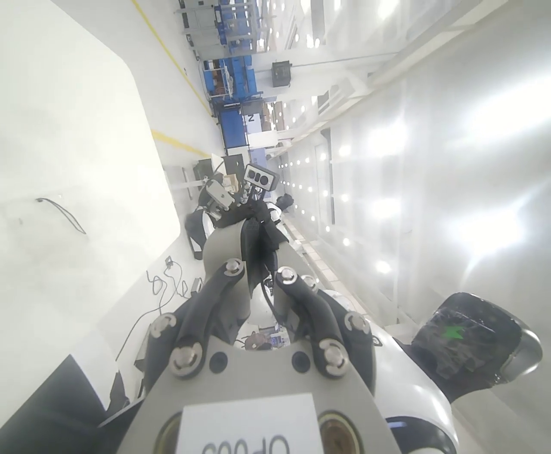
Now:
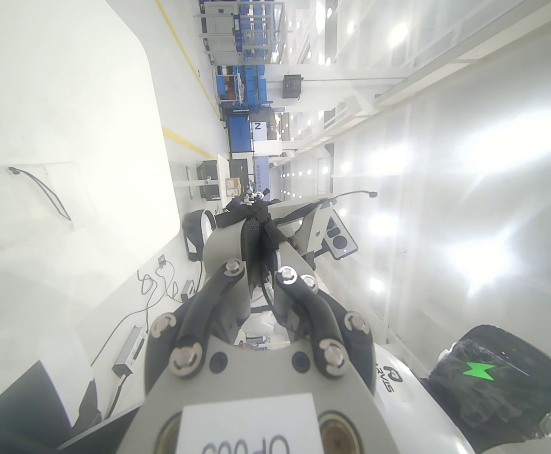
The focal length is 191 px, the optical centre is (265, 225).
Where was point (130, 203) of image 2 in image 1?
[132, 213]
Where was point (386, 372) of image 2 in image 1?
hidden
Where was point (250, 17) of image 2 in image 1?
[232, 6]
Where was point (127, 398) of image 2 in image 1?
hidden
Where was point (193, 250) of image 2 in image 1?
[198, 249]
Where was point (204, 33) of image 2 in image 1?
[186, 29]
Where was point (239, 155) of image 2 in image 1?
[234, 150]
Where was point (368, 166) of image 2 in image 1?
[366, 148]
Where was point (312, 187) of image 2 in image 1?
[311, 175]
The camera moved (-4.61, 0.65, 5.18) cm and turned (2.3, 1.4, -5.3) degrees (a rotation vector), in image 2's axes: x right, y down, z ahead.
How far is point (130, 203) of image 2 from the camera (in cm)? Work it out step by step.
Match in image 1: (132, 213)
Lens distortion: small
Corrected for the turn = (132, 213) rotated by (-2.3, -1.4, 5.3) degrees = (127, 208)
Disparity in y = 208 - 203 = 5 px, too small to triangulate
Estimated depth: about 46.6 cm
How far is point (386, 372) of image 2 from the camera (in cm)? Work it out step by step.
Match in image 1: hidden, so can't triangulate
Estimated depth: about 40.1 cm
